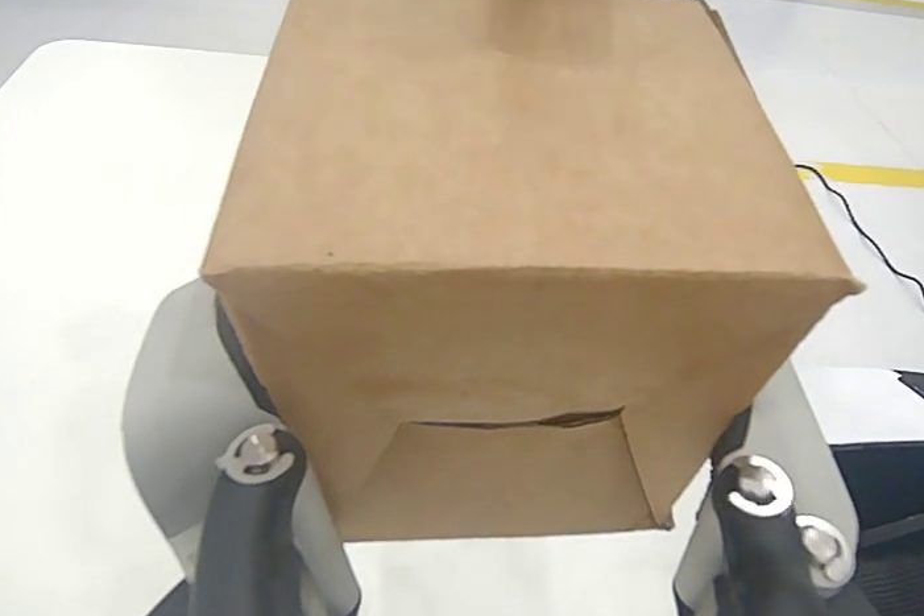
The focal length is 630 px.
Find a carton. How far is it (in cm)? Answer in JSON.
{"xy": [517, 166], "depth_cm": 8.0}
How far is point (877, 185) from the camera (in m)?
1.851
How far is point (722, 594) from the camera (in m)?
0.080
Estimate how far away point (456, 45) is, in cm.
9.6
